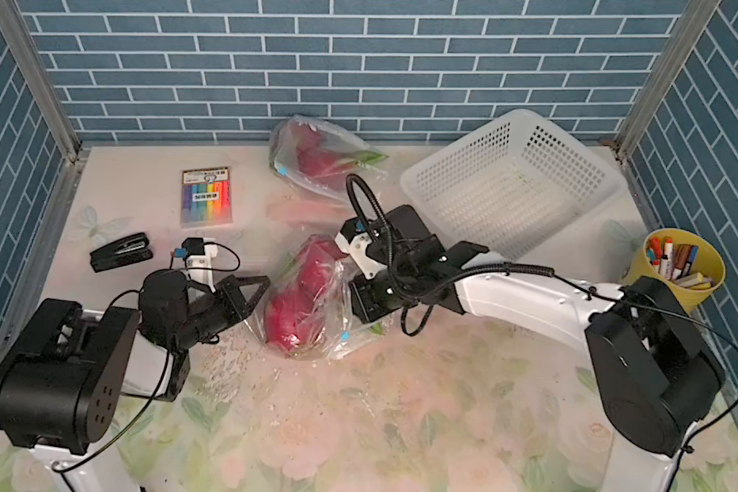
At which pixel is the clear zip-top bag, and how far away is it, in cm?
(309, 310), 82.3 cm
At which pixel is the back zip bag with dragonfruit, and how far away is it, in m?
(310, 153), 1.070 m
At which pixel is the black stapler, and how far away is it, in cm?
(132, 249), 104.3 cm
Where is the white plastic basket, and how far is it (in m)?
(512, 183), 1.171 m
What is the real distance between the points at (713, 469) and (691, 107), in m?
0.61
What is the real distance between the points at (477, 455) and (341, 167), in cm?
52.0
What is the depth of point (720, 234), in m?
0.98
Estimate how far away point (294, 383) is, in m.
0.91
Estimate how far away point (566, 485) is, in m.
0.82
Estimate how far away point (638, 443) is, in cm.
51.4
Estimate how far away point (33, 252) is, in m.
1.12
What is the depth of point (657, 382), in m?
0.49
